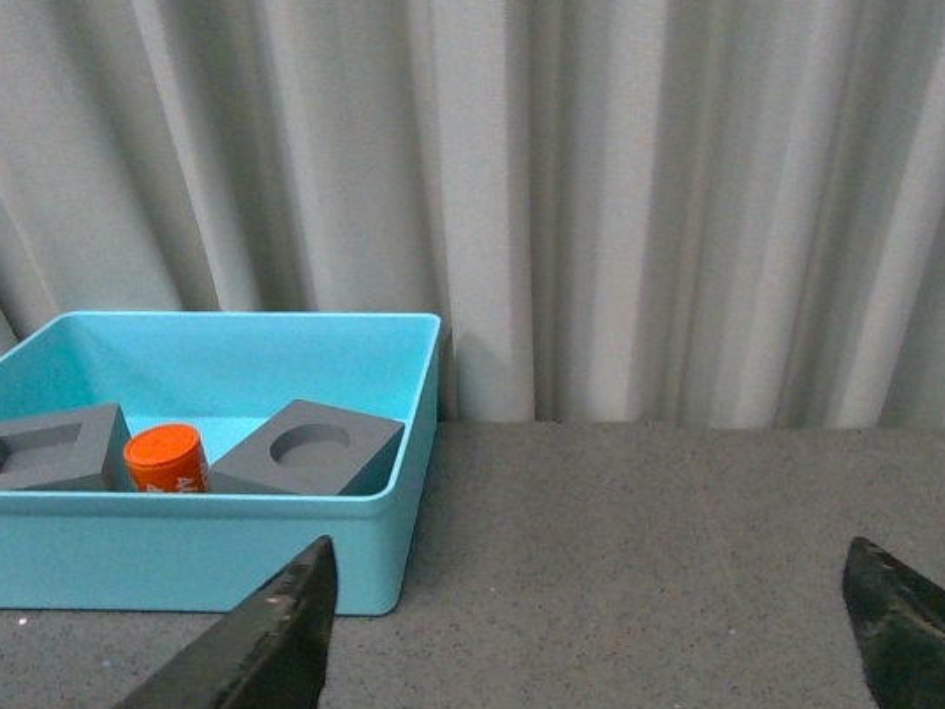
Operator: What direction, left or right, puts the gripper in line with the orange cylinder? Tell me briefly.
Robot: Left, no doubt.
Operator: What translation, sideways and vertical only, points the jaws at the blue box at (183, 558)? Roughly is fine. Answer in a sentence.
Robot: Slide 20 cm left and 21 cm down.
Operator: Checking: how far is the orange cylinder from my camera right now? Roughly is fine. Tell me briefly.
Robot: Approximately 43 cm.
